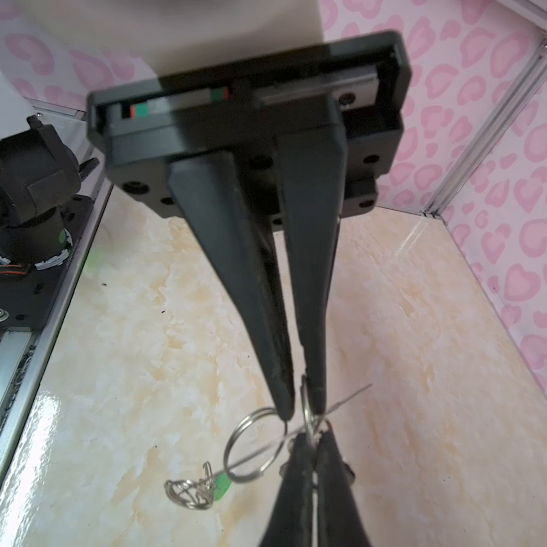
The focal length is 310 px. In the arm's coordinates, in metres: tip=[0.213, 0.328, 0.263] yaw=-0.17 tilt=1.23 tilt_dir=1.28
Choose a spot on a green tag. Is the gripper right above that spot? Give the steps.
Green tag: at (219, 494)
Spot straight below the gripper: (216, 532)
Offset right in the image ≈ -0.003 m
Offset up in the image ≈ 0.025 m
Image right, in the arm's axes = (cos(yaw), sin(yaw)) = (cos(-0.17), sin(-0.17)) = (0.986, -0.169)
Image up, in the arm's axes = (-sin(yaw), cos(yaw)) = (0.169, 0.986)
Move = offset right × image right + offset up × image up = -0.003 × (0.986, -0.169) + 0.025 × (0.169, 0.986) = (0.001, 0.025) m
New position = tip + move = (0.213, 0.328) + (0.001, 0.025) = (0.214, 0.353) m
Length of the move = √(0.001² + 0.025²) = 0.025 m
Lined up (within 0.02 m)? 0.025 ≥ 0.02, so no
